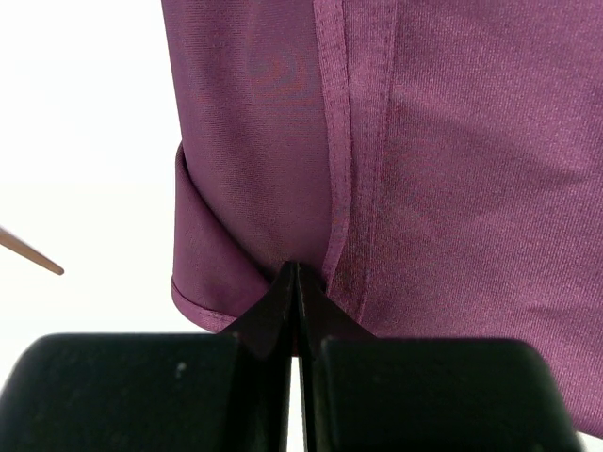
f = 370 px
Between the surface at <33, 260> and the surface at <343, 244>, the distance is 0.241 m.
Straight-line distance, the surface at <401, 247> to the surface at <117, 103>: 0.135 m.
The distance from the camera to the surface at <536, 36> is 0.088 m.
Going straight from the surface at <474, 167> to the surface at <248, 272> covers 0.086 m.
